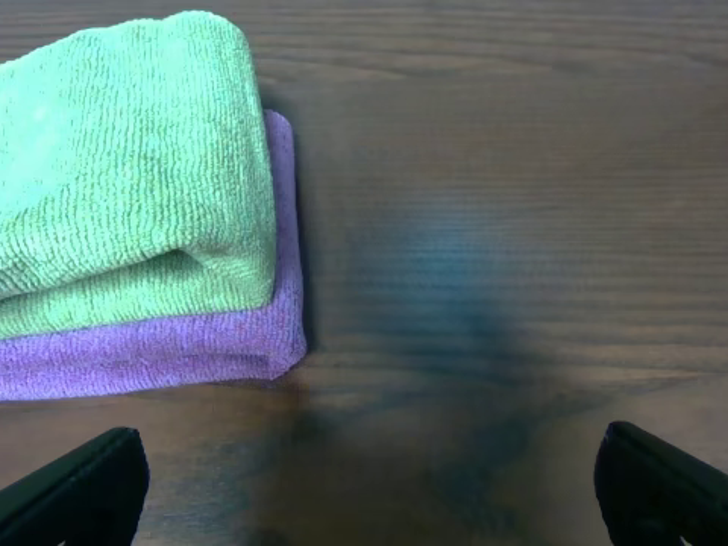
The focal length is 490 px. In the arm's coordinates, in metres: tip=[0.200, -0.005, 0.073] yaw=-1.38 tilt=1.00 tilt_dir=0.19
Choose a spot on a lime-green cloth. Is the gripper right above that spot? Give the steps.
Lime-green cloth: at (73, 188)
Spot straight below the gripper: (357, 501)
Gap right in the image ≈ -0.078 m
Gap up in the image ≈ 0.069 m
Image right, in the arm's axes = (cos(yaw), sin(yaw)) = (cos(-1.38), sin(-1.38)) = (0.190, -0.982)
Image up, in the arm's axes = (-sin(yaw), cos(yaw)) = (0.982, 0.190)
Move = gap right × image right + gap up × image up = -0.078 × (0.190, -0.982) + 0.069 × (0.982, 0.190) = (0.053, 0.090) m
Goal = tip + move = (0.200, -0.005) + (0.053, 0.090) = (0.253, 0.085) m
Length of the move = √(0.053² + 0.090²) = 0.104 m
Lined up (within 0.02 m)? 0.104 ≥ 0.02, so no
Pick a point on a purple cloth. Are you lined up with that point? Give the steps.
Purple cloth: at (167, 351)
Spot straight below the gripper: (357, 501)
Gap right in the image ≈ -0.066 m
Gap up in the image ≈ 0.044 m
Image right, in the arm's axes = (cos(yaw), sin(yaw)) = (cos(-1.38), sin(-1.38)) = (0.190, -0.982)
Image up, in the arm's axes = (-sin(yaw), cos(yaw)) = (0.982, 0.190)
Move = gap right × image right + gap up × image up = -0.066 × (0.190, -0.982) + 0.044 × (0.982, 0.190) = (0.031, 0.073) m
Goal = tip + move = (0.200, -0.005) + (0.031, 0.073) = (0.231, 0.068) m
Length of the move = √(0.031² + 0.073²) = 0.079 m
Lined up (within 0.02 m)? 0.079 ≥ 0.02, so no
